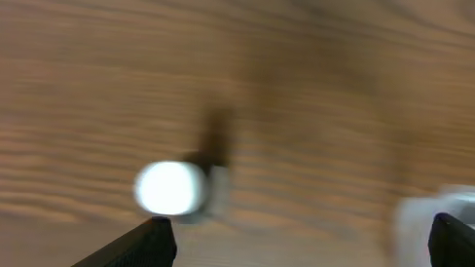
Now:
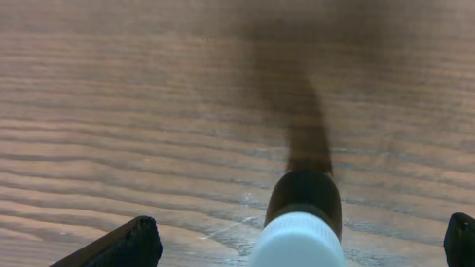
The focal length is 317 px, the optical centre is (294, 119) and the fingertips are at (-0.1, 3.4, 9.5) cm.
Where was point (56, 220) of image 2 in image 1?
[8, 202]
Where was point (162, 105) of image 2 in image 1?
[108, 116]
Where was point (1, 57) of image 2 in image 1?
out of view
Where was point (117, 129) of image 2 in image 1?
[67, 132]
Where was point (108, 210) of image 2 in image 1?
[52, 193]
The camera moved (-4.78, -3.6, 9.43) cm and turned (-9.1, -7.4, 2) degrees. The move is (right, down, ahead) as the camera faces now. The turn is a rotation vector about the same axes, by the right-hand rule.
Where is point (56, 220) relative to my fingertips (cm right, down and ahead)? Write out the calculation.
Same point in image 1: (8, 202)
Lens distortion: small
Without the rotation = (8, 202) rotated by (9.1, 7.4, -2) degrees = (83, 153)
Disparity in y = 153 - 220 = -67 px
Pixels from centre = 153 - 119 = 34 px
Depth = (focal length · move down - pixels from centre · move ahead) / disparity = (317 · (-3.6) - 34 · 9.43) / (-67) = (-1141.2 - 320.62) / (-67) = -1461.82 / (-67) = 21.8 cm
Right of the camera ≈ -16.6 cm
Down from the camera ≈ 7.1 cm
Offset = (right, down, depth) - fingertips = (-16.6, 7.1, 21.8) - (-0.1, 3.4, 9.5) = (-16.5, 3.7, 12.3) cm
Between the fingers? no
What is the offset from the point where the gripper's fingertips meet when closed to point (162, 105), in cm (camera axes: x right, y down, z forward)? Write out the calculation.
Same point in image 1: (108, 116)
Lens distortion: small
Without the rotation = (108, 116) rotated by (9.1, 7.4, -2) degrees = (157, 72)
Disparity in y = 72 - 105 = -33 px
Pixels from centre = 72 - 119 = -47 px
Depth = (focal length · move down - pixels from centre · move ahead) / disparity = (317 · (-3.6) - (-47) · 9.43) / (-33) = (-1141.2 - (-443.21)) / (-33) = -697.99 / (-33) = 21.2 cm
Right of the camera = (x - centre x) · depth / focal length = (162 - 294) · 21.2 / 317 = -8.8 cm
Down from the camera = (y - centre y) · depth / focal length = (105 - 119) · 21.2 / 317 = -0.9 cm
Offset = (right, down, depth) - fingertips = (-8.8, -0.9, 21.2) - (-0.1, 3.4, 9.5) = (-8.7, -4.3, 11.7) cm
Between the fingers? no
